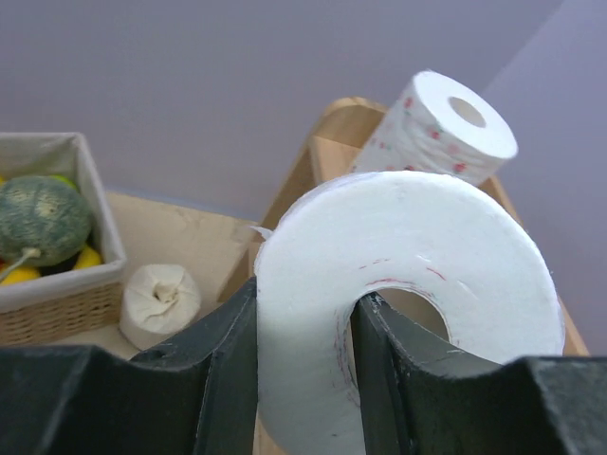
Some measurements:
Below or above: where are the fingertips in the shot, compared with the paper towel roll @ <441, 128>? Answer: below
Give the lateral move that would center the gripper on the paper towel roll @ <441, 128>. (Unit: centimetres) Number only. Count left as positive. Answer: -10.0
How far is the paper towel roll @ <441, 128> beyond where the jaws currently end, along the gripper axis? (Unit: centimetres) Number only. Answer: 15.9
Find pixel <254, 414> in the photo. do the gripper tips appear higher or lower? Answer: higher
